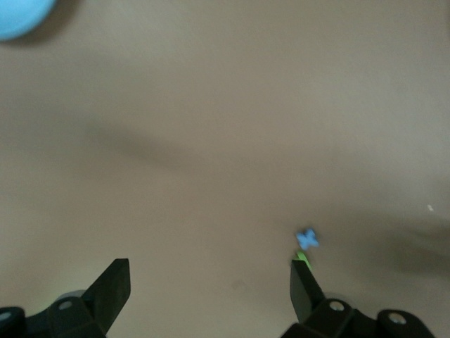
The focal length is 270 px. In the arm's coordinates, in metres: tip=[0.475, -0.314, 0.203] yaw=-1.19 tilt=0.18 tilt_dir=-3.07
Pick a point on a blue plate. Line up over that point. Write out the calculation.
Blue plate: at (21, 15)
Going straight down, the gripper lands at: (227, 177)
Error right in the picture ≈ -0.232 m
Error up in the picture ≈ 0.199 m
Picture right, in the arm's axes = (cos(yaw), sin(yaw)) = (cos(-1.19), sin(-1.19)) = (0.372, -0.928)
Picture up, in the arm's axes = (-sin(yaw), cos(yaw)) = (0.928, 0.372)
Move = error right × picture right + error up × picture up = -0.232 × (0.372, -0.928) + 0.199 × (0.928, 0.372) = (0.098, 0.289) m
Target = tip + move = (0.475, -0.314) + (0.098, 0.289) = (0.573, -0.025) m
Length of the move = √(0.098² + 0.289²) = 0.305 m
Lined up before the move (within 0.02 m)? 0.305 ≥ 0.02, so no
